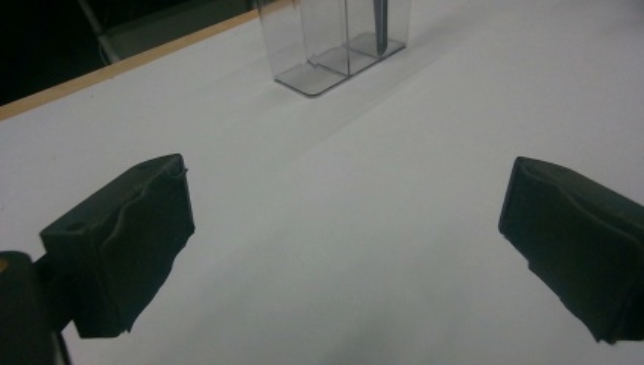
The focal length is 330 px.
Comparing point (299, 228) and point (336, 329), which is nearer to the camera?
point (336, 329)

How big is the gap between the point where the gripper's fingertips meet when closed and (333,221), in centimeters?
6.5

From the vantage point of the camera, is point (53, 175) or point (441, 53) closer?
point (53, 175)

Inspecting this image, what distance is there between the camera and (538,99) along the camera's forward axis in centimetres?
23.8

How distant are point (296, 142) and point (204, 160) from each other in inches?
2.54

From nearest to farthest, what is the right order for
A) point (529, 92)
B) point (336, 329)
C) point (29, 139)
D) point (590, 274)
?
point (590, 274), point (336, 329), point (529, 92), point (29, 139)

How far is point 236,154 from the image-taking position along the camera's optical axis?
0.226m

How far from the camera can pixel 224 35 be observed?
401 millimetres

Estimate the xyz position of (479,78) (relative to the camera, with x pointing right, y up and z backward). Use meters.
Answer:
(0.130, 0.084, -0.267)

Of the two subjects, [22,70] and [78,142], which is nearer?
[78,142]

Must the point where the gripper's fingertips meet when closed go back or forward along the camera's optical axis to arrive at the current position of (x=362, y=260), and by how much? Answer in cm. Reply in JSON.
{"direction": "forward", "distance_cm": 4.4}

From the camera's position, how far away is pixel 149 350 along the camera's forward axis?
0.441ft

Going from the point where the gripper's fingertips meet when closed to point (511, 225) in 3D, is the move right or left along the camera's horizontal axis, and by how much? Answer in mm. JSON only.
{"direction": "right", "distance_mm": 40}

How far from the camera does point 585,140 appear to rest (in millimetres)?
201

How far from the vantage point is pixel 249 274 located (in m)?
0.157

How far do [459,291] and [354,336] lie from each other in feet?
0.162

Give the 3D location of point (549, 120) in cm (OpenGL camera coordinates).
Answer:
(15.3, 4.1, -21.9)

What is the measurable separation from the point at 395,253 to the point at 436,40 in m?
0.257

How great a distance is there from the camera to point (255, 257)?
16.3cm

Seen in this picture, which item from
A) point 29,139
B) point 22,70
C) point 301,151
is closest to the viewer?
point 301,151

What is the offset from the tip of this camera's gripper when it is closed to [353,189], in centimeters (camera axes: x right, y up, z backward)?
(0.8, 0.2, -7.9)

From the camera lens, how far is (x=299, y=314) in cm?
14.0

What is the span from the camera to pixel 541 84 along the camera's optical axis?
25.1cm

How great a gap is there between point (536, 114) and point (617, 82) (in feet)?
0.253

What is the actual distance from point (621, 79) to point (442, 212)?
0.653 ft

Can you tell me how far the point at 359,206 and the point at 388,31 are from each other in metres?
0.187

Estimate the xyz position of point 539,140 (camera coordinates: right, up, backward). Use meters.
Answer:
(0.138, 0.026, -0.206)
